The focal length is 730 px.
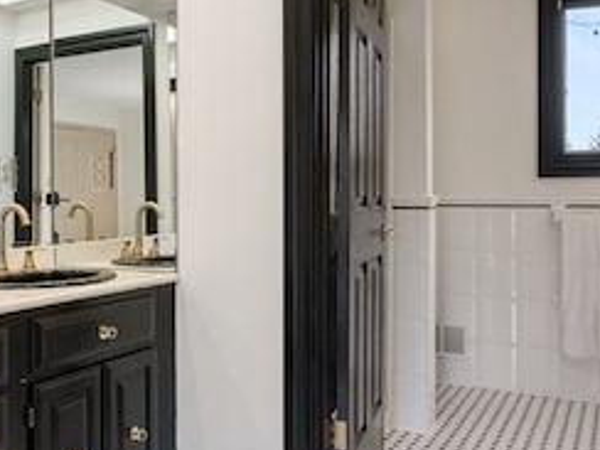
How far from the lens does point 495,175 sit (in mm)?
4264

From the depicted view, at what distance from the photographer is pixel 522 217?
422 cm

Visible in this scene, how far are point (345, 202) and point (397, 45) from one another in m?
1.52

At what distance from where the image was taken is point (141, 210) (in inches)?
108

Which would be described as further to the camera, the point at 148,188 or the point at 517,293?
the point at 517,293

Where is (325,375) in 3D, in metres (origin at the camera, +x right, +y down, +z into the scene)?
(0.06, 0.45, 2.25)

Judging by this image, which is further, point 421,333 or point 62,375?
point 421,333

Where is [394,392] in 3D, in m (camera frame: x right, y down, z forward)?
(0.41, 0.77, 3.57)

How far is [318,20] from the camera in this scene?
2.17 meters

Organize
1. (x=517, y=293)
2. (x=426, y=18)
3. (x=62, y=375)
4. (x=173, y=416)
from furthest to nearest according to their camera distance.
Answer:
(x=517, y=293), (x=426, y=18), (x=173, y=416), (x=62, y=375)

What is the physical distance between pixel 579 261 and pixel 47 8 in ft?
9.51

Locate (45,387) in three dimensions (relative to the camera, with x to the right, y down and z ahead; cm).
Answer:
(-67, 42, 185)

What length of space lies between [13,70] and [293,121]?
1.09 meters

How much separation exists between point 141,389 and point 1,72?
123 centimetres

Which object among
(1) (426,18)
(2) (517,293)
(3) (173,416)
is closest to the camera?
(3) (173,416)

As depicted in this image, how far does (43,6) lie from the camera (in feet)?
8.39

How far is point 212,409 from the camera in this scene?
7.75 feet

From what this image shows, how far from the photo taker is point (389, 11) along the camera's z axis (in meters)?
3.56

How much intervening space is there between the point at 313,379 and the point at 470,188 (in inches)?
93.2

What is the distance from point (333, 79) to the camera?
226 centimetres

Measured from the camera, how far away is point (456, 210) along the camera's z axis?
4.33 meters

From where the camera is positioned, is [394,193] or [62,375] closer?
[62,375]

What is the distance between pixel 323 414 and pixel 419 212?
5.05 ft
